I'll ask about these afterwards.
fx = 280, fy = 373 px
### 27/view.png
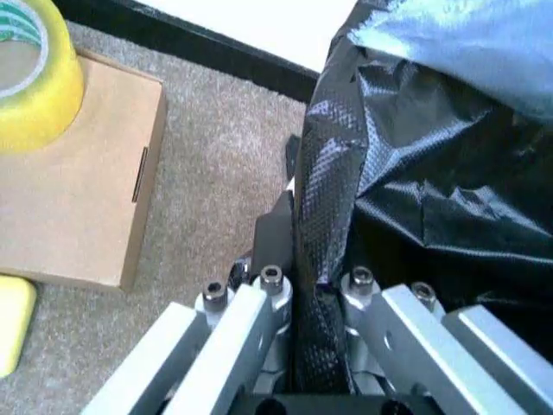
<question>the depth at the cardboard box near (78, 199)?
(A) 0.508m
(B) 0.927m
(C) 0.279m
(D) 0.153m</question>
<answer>C</answer>
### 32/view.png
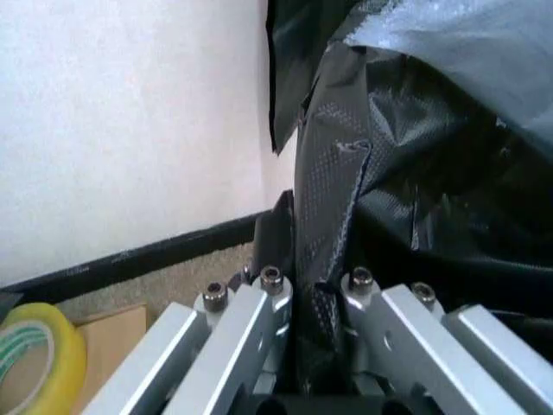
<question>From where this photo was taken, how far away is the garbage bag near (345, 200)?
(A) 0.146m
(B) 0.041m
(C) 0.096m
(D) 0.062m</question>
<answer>C</answer>
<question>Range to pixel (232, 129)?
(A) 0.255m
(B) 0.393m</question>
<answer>B</answer>
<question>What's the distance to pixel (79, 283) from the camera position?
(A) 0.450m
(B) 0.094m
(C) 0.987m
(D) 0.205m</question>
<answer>A</answer>
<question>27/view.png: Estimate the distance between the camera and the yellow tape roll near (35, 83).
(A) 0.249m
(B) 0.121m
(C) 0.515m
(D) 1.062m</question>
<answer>A</answer>
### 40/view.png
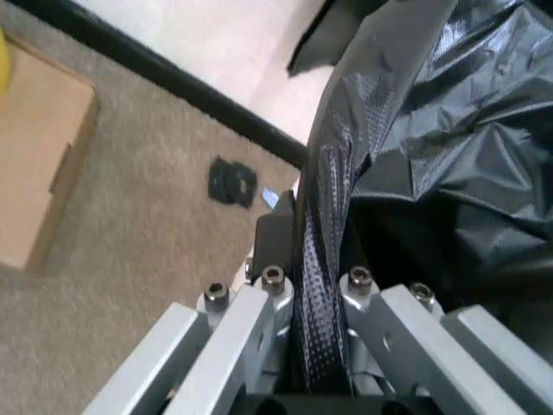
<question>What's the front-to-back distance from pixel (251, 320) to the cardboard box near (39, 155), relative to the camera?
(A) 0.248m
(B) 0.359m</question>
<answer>A</answer>
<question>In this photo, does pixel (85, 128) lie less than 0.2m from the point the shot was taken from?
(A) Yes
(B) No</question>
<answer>B</answer>
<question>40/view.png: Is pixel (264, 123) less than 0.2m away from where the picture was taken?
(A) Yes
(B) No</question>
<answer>B</answer>
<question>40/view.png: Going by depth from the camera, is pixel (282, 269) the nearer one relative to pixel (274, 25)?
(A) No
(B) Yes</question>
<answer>B</answer>
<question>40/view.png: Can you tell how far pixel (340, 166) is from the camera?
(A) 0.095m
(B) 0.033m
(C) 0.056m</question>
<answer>A</answer>
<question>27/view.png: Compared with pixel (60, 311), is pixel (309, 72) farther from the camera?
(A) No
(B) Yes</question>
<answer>B</answer>
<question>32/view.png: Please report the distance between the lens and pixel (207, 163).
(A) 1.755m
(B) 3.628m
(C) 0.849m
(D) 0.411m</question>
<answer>D</answer>
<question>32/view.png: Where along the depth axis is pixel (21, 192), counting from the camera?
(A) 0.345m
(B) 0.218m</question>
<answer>A</answer>
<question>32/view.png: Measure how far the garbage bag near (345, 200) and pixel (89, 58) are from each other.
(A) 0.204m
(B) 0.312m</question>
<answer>B</answer>
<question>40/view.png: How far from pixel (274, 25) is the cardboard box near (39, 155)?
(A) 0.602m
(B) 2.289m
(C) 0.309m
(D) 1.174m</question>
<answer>C</answer>
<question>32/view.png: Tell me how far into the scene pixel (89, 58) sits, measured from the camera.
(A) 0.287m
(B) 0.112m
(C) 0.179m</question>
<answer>A</answer>
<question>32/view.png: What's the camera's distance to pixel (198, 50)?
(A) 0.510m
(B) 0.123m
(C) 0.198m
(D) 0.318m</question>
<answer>D</answer>
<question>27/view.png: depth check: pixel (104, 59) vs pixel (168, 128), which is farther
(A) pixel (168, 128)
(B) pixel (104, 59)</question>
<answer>A</answer>
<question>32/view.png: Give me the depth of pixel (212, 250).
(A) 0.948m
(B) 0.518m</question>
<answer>B</answer>
